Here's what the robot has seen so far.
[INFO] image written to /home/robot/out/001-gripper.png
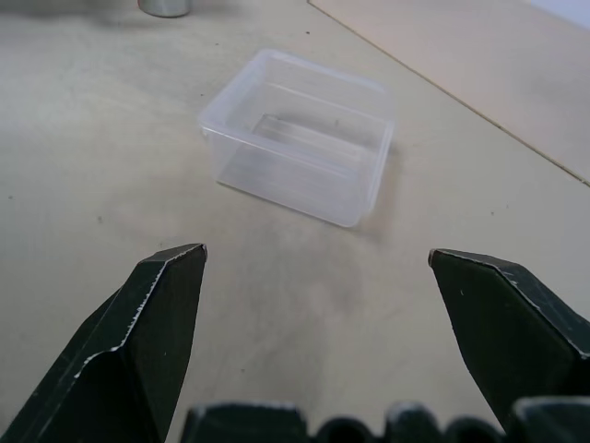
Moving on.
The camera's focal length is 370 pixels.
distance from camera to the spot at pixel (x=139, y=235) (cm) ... 20.4
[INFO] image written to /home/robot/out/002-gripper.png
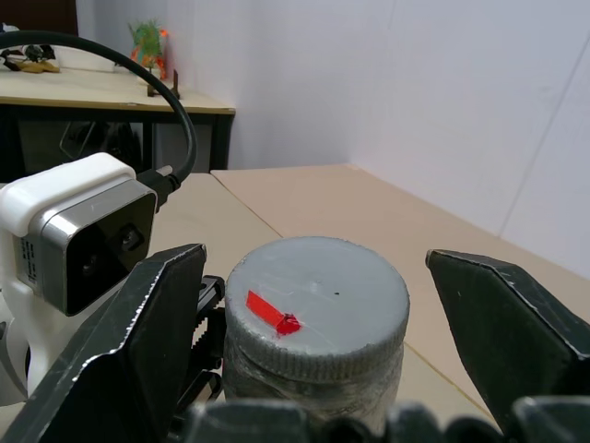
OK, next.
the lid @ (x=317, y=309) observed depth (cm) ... 7.8
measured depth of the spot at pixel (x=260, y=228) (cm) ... 53.1
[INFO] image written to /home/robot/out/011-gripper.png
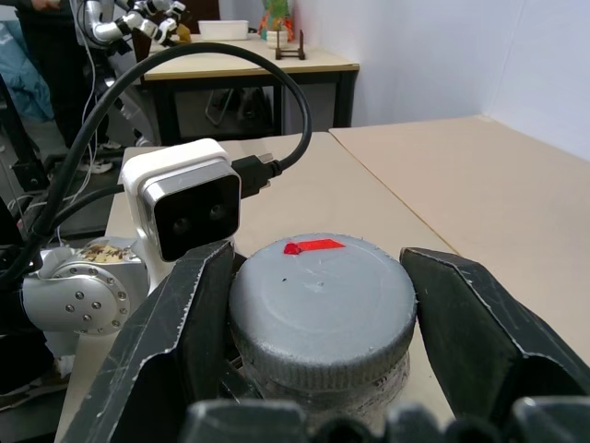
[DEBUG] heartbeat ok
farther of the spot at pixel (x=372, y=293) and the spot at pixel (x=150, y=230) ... spot at pixel (x=150, y=230)
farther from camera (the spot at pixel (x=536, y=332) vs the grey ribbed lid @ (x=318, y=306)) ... grey ribbed lid @ (x=318, y=306)
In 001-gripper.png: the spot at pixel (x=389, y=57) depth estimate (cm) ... 40.6
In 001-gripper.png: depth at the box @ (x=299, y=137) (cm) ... 28.2
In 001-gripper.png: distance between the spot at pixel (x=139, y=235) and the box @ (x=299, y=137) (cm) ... 14.0
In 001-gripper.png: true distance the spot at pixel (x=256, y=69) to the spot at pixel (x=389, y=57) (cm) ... 19.4
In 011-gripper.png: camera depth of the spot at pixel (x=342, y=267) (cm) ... 9.4
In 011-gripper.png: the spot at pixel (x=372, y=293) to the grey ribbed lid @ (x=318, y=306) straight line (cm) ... 1.4
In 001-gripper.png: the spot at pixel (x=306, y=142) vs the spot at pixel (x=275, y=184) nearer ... spot at pixel (x=275, y=184)
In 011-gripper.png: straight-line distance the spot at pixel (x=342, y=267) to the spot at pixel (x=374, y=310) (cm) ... 1.6
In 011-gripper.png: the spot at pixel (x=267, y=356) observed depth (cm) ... 7.5
